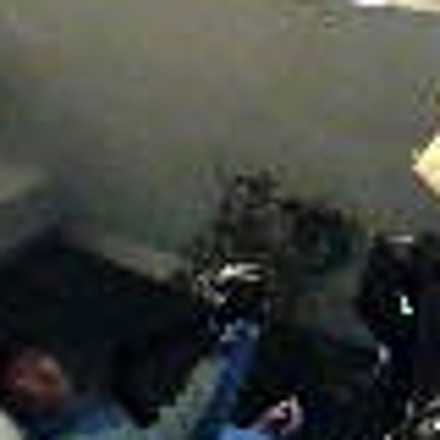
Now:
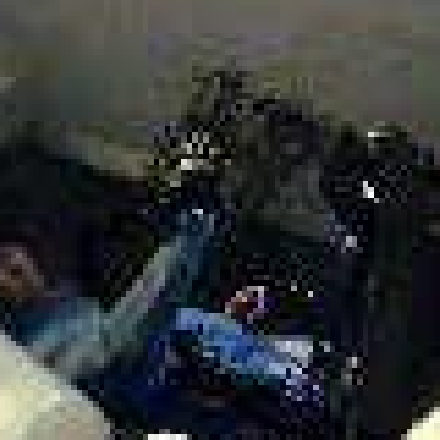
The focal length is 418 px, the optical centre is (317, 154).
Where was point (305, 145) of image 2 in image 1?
[332, 246]
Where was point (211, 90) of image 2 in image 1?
[240, 192]
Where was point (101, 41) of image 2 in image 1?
[130, 142]
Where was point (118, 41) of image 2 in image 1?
[146, 142]
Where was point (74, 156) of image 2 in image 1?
[101, 253]
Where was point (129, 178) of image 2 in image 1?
[155, 278]
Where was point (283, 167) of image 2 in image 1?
[312, 268]
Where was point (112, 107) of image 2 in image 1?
[140, 206]
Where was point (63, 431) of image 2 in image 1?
out of view
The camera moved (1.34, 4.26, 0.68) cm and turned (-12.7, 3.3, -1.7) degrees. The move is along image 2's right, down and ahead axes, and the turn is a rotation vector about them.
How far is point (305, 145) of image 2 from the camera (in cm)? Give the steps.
In image 1: (332, 246)
Lens distortion: small
Without the rotation = (332, 246) rotated by (12.7, -3.3, 1.7) degrees = (306, 152)
Disparity in y = 152 - 145 = 7 px, too small to triangulate
Estimated depth ~ 227.5 cm
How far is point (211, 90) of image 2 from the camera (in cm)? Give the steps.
In image 1: (240, 192)
Lens distortion: small
Without the rotation = (240, 192) rotated by (12.7, -3.3, 1.7) degrees = (215, 96)
Disparity in y = 96 - 90 = 6 px, too small to triangulate
Estimated depth ~ 220.0 cm
